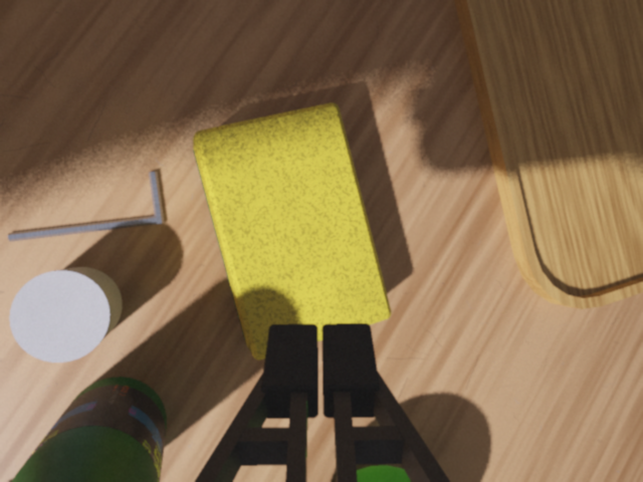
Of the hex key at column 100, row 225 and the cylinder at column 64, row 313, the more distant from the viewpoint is the hex key.
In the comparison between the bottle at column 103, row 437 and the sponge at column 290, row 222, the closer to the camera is the bottle.
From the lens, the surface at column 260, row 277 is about 21.7 cm away.
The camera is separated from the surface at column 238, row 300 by 21.6 cm.
